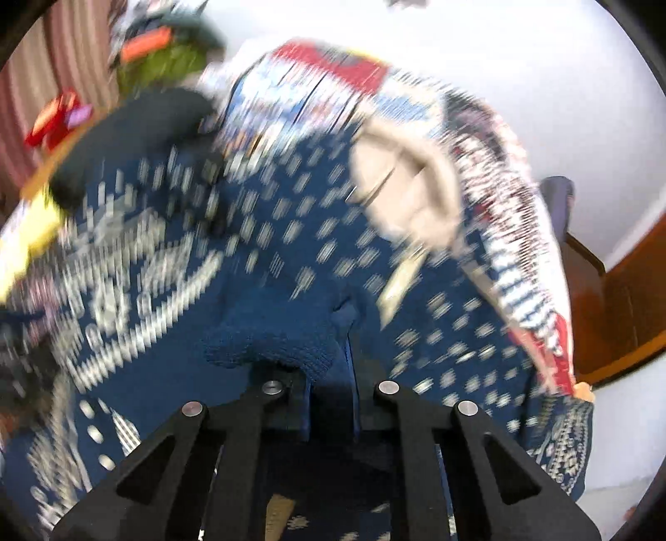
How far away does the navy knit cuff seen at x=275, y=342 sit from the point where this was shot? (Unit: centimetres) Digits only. 9.6
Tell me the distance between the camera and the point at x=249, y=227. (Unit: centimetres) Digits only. 19.8
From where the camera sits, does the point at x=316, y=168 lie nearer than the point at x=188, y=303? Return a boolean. False
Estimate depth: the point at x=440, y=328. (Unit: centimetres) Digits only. 18.6
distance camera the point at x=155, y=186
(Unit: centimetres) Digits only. 18.3
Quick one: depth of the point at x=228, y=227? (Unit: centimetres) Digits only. 19.8
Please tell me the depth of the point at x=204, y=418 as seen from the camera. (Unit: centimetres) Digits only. 6.1
